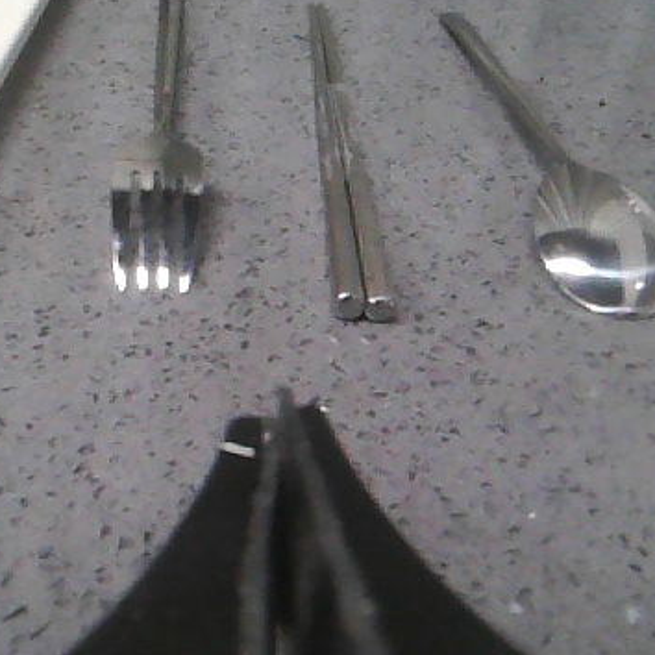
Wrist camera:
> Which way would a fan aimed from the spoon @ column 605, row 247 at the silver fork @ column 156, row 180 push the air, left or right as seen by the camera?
Left.
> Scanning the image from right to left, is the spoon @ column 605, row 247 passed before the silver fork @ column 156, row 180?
Yes.
